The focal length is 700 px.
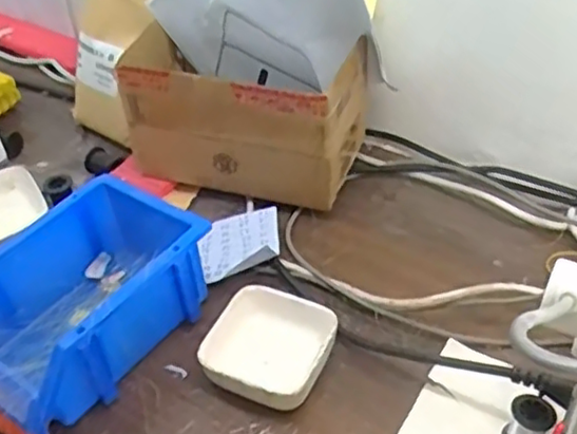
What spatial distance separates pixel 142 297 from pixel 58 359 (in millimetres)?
71

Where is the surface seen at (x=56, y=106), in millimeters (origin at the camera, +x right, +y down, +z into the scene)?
(-284, -136, 846)

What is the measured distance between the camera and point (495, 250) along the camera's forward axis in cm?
58.4

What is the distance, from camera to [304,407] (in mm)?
490

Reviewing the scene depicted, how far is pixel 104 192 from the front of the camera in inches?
22.89

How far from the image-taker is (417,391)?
0.490m

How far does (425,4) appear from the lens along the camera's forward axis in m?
0.601

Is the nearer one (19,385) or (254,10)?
(19,385)

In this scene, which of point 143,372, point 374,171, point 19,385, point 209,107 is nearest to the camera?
point 19,385

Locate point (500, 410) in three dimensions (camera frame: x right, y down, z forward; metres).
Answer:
(0.144, 0.131, 0.478)

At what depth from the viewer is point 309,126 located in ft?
1.856

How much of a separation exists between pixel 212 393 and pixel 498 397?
0.661ft

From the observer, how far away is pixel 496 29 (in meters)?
0.599

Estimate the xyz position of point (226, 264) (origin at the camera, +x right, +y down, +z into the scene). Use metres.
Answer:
(-0.053, 0.040, 0.588)

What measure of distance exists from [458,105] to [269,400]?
0.326 meters

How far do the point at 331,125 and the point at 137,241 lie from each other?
0.200 metres

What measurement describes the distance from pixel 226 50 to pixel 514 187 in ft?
0.978

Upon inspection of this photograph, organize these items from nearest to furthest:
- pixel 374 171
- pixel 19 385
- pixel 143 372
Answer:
pixel 19 385 < pixel 143 372 < pixel 374 171

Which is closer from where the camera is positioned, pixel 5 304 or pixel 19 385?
pixel 19 385

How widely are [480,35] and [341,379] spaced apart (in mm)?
318

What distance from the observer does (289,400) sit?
0.468 m

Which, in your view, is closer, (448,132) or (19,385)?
(19,385)

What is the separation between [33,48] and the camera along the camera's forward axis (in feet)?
3.267
